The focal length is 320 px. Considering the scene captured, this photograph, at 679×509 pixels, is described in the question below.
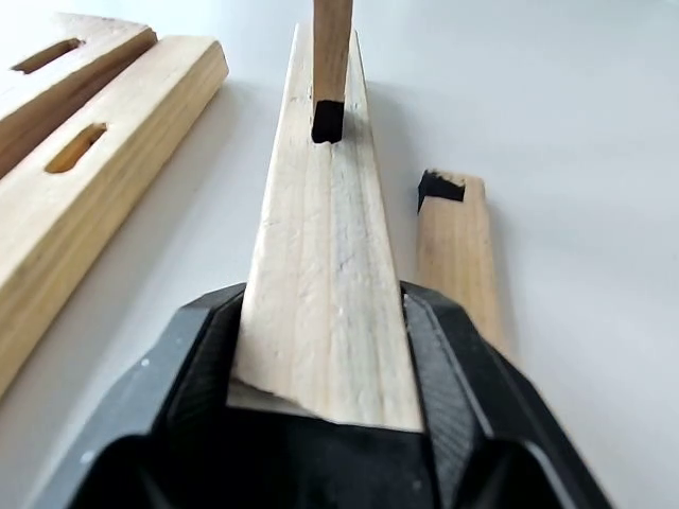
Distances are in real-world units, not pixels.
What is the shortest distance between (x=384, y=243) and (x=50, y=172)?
0.114m

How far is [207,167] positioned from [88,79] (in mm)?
62

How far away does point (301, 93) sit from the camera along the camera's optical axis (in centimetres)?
14.2

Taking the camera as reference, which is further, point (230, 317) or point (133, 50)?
point (133, 50)

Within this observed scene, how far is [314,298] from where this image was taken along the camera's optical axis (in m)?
0.079

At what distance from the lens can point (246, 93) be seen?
7.27 inches

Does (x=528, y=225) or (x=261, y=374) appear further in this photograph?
(x=528, y=225)

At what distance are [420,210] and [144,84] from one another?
5.11 inches

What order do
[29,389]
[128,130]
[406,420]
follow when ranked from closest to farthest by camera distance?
[406,420] < [29,389] < [128,130]

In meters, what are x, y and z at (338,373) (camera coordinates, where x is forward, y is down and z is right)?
(0.069, 0.022, 0.001)

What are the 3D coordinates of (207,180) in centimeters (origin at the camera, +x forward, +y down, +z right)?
(14.4, -4.1, -5.6)

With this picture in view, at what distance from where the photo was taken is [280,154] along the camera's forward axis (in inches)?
4.53

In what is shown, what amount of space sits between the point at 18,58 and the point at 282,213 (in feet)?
0.515

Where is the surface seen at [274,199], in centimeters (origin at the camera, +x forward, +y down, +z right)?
(10.2, -2.3, -1.9)

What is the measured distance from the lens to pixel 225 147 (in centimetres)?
15.8

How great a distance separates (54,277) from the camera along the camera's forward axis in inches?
3.76

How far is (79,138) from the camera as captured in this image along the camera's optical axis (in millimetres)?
118

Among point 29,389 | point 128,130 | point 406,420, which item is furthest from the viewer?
point 128,130

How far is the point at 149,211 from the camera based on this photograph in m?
0.131

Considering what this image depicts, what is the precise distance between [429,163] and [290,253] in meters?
0.094

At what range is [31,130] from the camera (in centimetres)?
12.4

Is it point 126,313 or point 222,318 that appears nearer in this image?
point 222,318
